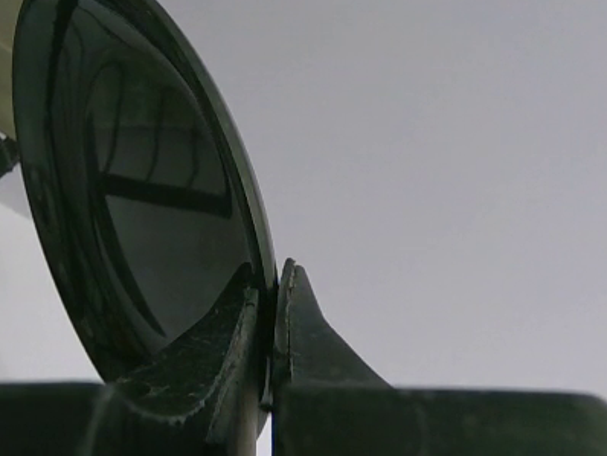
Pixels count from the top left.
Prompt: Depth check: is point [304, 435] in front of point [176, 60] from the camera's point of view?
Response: Yes.

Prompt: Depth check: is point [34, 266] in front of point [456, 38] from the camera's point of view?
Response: No.

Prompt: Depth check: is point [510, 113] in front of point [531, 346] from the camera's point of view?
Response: Yes.

